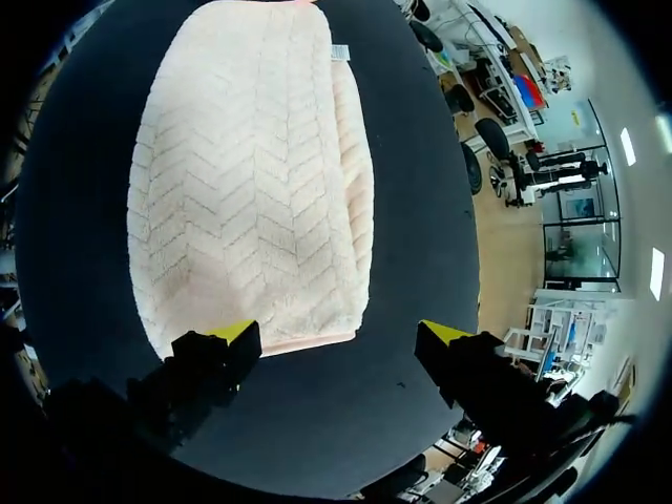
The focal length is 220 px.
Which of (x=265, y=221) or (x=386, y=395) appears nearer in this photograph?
(x=265, y=221)

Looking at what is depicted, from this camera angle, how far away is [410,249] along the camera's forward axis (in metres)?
0.241

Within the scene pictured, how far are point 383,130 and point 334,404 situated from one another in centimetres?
31.2

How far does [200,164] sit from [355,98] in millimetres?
171

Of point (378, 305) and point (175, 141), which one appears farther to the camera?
point (378, 305)

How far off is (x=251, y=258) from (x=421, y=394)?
0.967 feet

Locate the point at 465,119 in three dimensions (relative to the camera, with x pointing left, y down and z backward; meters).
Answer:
(-1.204, -1.269, -1.617)

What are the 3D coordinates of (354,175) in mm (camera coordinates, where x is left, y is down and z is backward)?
(-12, -69, -198)

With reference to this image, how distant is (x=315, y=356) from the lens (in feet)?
0.616

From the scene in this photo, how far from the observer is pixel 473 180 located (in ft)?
3.258

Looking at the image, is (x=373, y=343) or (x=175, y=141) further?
(x=373, y=343)

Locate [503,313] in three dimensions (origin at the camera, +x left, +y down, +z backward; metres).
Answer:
(-1.837, 0.718, -1.938)

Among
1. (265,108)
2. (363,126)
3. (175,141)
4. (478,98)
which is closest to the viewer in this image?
(175,141)

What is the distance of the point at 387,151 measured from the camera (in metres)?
0.229

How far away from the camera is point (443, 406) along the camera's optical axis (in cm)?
29.1

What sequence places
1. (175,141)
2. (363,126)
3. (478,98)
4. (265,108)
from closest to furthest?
(175,141)
(265,108)
(363,126)
(478,98)

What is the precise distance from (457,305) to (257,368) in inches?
10.79

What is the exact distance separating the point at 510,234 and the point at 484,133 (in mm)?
1755

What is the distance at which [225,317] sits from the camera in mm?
143

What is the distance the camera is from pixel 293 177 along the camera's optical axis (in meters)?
0.171

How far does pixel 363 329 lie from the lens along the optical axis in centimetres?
21.2

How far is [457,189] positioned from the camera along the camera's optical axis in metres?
0.289

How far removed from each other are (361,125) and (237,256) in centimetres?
17.4
